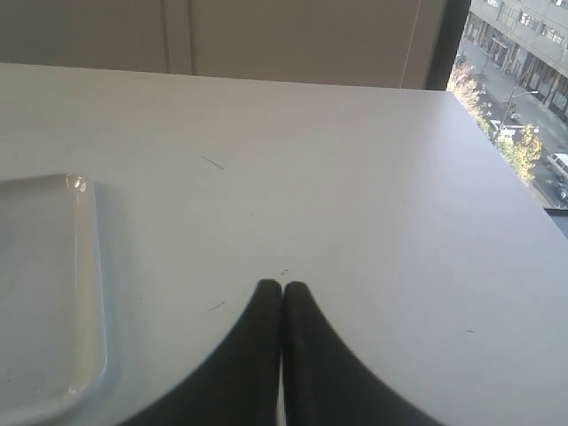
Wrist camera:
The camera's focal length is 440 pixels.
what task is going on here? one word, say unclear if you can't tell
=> Unclear
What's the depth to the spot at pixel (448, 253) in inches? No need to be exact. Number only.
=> 14
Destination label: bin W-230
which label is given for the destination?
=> bin W-230
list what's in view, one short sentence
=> A white table, a grey tray at the left, dark gripper fingers, and a street with buildings outside at the right.
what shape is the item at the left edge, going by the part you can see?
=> Straight-sided with rounded corners
